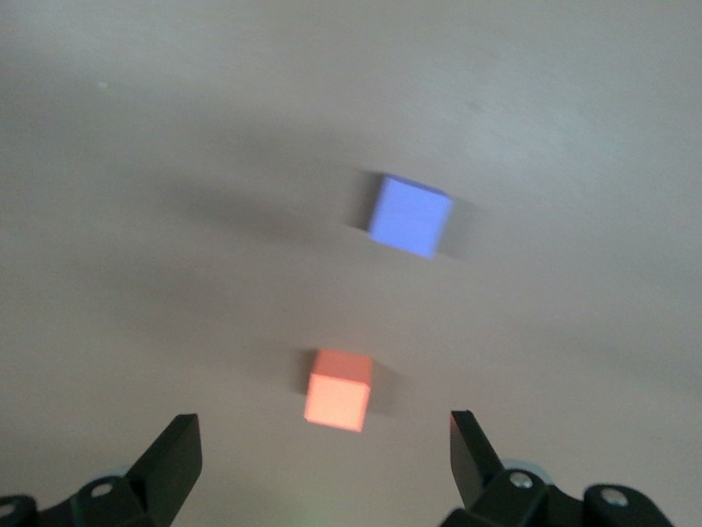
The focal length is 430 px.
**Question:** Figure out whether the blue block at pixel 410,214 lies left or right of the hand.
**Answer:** right

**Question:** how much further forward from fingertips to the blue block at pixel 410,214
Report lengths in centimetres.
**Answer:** 24.1 centimetres

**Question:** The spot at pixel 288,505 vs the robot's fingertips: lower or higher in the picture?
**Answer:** lower

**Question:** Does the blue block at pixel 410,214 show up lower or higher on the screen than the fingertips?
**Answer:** higher

